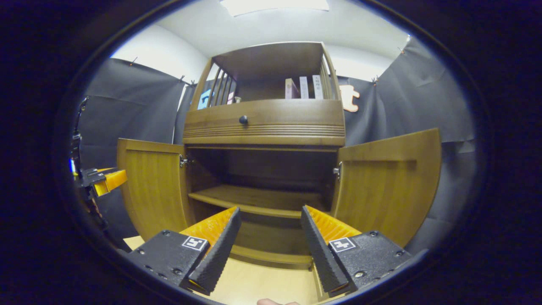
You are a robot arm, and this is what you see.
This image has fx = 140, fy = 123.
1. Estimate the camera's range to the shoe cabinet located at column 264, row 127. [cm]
36.6 centimetres
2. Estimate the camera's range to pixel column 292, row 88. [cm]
62.4 centimetres
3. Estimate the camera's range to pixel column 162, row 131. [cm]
84.1 centimetres
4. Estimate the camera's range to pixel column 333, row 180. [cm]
35.2 centimetres
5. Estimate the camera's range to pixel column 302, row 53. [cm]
50.5 centimetres
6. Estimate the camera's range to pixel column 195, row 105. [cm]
47.5 centimetres
